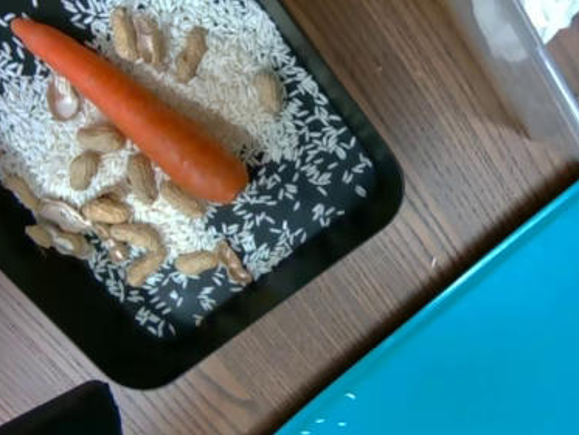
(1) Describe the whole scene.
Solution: A dark tray on a wood-grain surface holds a carrot, scattered white rice and peanuts in their shells, some of them cracked open. A bright blue object fills the lower right, and part of a clear container shows at the upper right. A dark shape, possibly part of the gripper, pokes in at the lower left.
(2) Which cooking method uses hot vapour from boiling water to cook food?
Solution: Steaming
(3) Estimate, in the real 3D scene, the distance from the carrot at column 132, row 106 to the black tray at column 354, row 184. Use cm.
Solution: ~11.9 cm
(4) Estimate how far from the lens pixel column 126, row 365 is. Use cm.
Solution: ~28.6 cm
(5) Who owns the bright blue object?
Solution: The photo doesn't show that.
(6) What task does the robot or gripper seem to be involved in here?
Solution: It seems to be sorting or picking up food items from a tray.
(7) Report the depth value at the carrot at column 132, row 106. Use cm.
Solution: ~25.9 cm
